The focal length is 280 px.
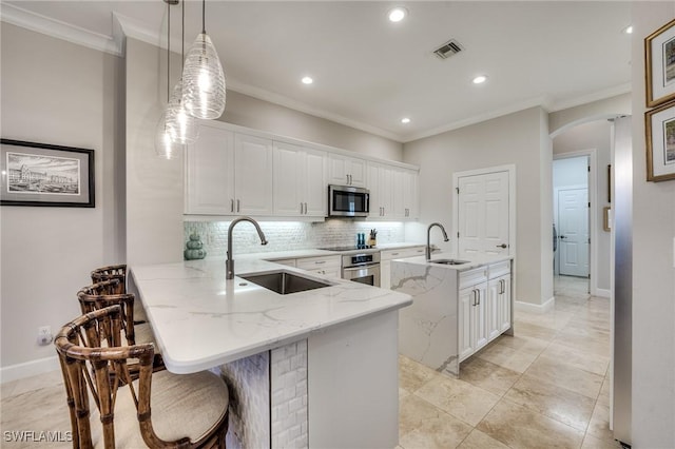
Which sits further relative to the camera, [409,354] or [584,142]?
[584,142]

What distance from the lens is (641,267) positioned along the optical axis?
1.34 meters

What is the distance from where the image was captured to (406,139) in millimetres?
5621

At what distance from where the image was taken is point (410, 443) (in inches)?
65.9

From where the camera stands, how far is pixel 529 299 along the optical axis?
396 centimetres

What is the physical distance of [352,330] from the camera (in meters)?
1.22

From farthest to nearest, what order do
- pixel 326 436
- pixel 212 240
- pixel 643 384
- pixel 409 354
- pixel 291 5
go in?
pixel 212 240, pixel 409 354, pixel 291 5, pixel 643 384, pixel 326 436

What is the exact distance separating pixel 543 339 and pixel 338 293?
2960mm

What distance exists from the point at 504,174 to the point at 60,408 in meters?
5.39

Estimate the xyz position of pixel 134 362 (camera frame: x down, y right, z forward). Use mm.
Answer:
(651, -960, 1328)

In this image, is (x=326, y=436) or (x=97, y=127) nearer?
(x=326, y=436)

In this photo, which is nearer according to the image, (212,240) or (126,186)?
(126,186)

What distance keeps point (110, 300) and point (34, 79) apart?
2378 millimetres

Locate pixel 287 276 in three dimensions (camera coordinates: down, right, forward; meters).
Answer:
(0.41, -0.39, 2.21)

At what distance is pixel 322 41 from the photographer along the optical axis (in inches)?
105

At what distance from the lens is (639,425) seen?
134cm

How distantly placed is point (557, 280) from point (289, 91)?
6.77 meters

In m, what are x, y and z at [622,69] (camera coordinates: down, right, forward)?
(-1.73, 3.16, 3.11)

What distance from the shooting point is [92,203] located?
2551mm

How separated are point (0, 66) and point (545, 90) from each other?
18.2 ft

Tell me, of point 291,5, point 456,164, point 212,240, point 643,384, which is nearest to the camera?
point 643,384

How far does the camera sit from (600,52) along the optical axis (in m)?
2.81

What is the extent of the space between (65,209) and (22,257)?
48cm
